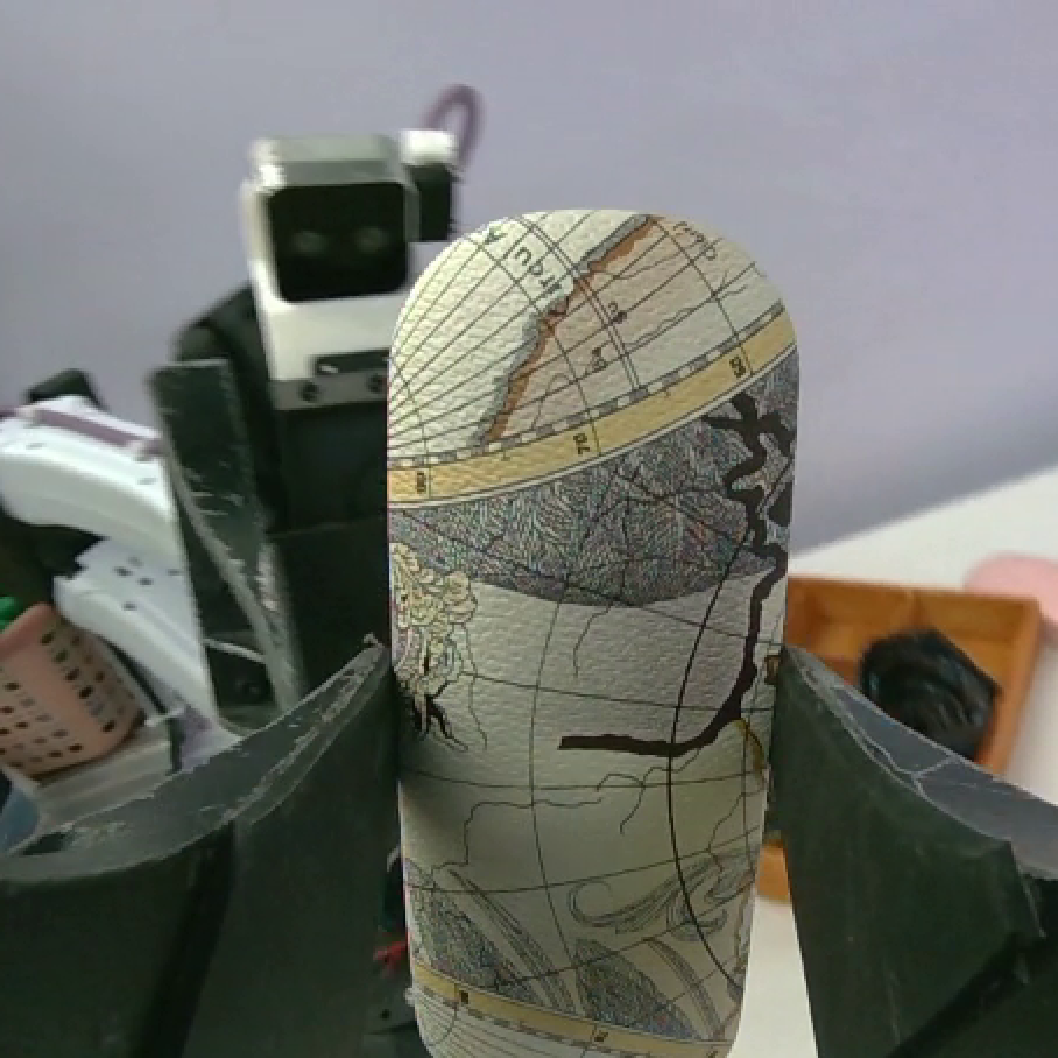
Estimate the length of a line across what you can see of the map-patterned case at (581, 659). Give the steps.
True size ≈ 5.6 cm
Edges: (397, 659), (774, 659)
Size in the image = 774 − 397 = 377 px
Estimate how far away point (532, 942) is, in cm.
14.3
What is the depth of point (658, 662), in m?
0.129
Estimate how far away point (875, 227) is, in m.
0.765
